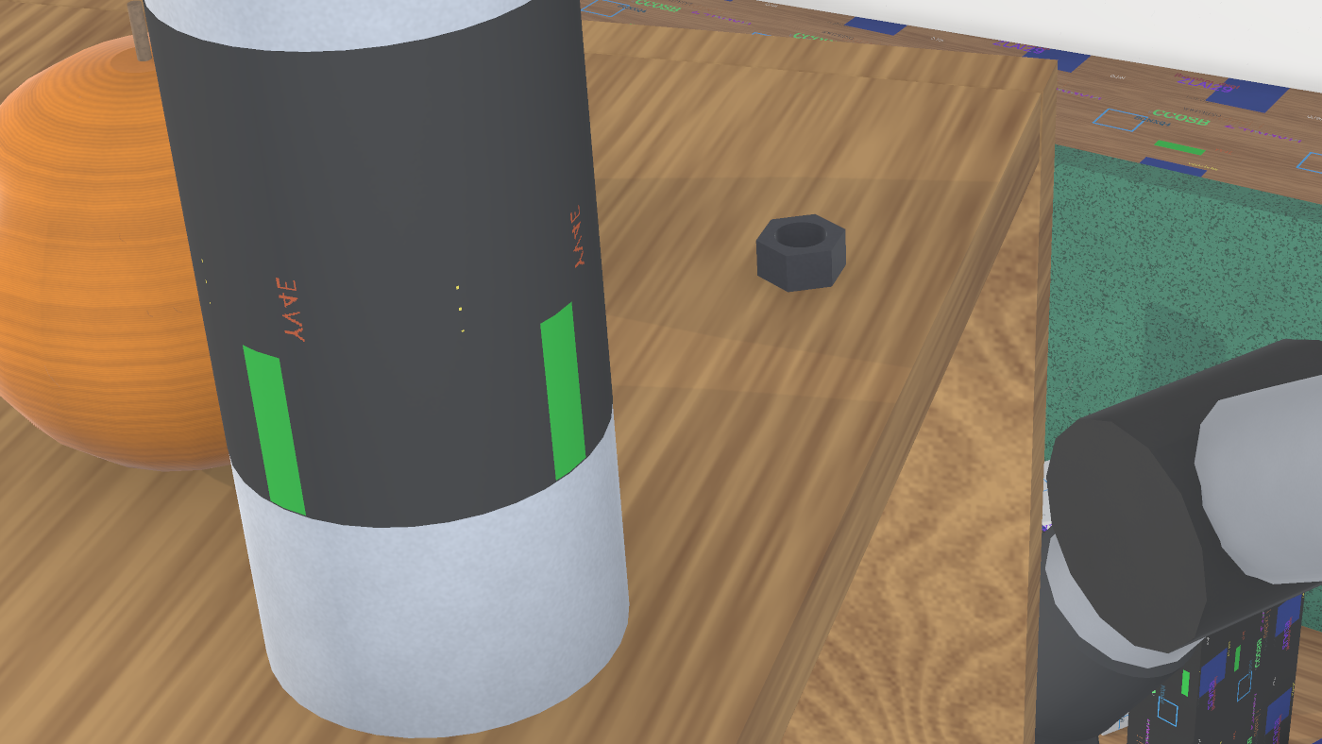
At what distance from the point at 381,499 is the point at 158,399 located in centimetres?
7.1

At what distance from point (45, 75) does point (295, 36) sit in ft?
0.401

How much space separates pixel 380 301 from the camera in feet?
1.037

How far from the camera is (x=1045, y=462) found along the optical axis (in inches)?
51.25

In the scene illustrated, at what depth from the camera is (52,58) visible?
59.1 cm

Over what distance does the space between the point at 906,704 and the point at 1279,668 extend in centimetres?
54.0

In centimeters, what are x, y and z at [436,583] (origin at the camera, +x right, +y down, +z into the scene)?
(-3.3, 3.1, 34.2)

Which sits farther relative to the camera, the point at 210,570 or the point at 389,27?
the point at 210,570

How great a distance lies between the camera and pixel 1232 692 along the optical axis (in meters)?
1.107

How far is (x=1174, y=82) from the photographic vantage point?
149.41 inches

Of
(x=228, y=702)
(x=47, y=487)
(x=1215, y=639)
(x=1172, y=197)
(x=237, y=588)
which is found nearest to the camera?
(x=228, y=702)

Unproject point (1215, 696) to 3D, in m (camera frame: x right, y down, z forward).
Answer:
(0.262, 0.153, 1.096)

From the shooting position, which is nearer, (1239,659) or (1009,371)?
(1009,371)

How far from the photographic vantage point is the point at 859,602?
0.636m

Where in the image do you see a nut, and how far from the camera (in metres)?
[801, 252], 0.464 metres

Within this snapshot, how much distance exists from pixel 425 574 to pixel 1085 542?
50.4cm

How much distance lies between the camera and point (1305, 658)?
1.268 m

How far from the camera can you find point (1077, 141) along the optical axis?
11.928ft
